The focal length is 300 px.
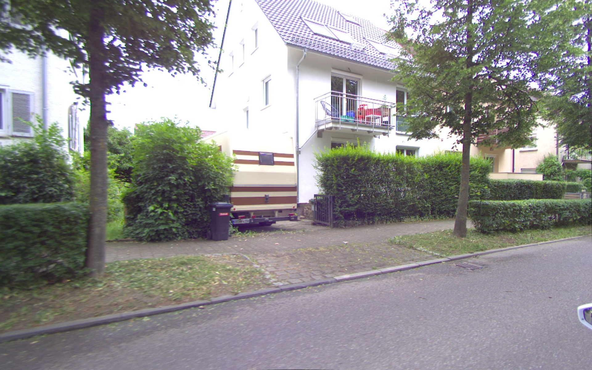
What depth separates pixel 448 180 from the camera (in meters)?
12.9

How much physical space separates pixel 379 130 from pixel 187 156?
355 inches

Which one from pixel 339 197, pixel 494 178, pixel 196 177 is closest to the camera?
pixel 196 177

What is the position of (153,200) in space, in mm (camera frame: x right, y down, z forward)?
(-3477, 308, 7307)

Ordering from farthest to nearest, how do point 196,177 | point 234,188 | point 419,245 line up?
point 234,188, point 196,177, point 419,245

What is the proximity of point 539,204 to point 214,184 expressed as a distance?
10.3 metres

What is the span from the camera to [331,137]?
13346 millimetres

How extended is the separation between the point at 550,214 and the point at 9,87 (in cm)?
1707

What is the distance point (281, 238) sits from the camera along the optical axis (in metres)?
7.79

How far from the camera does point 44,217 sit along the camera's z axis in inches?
145

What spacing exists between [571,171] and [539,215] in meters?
20.6

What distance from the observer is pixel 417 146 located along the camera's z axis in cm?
1641

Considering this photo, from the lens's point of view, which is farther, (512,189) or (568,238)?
(512,189)

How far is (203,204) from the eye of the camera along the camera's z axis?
7963mm

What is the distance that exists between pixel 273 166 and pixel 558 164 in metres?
28.4

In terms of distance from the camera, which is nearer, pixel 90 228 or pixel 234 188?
pixel 90 228

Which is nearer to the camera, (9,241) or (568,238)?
(9,241)

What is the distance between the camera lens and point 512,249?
24.2 ft

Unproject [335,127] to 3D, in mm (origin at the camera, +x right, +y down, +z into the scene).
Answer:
(1576, -2438, 12989)

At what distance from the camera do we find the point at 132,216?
7.82 meters

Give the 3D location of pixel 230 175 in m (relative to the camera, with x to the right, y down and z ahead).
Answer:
(-1.89, -0.30, 8.41)

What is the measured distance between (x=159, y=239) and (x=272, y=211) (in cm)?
344

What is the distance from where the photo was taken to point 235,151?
8.81m
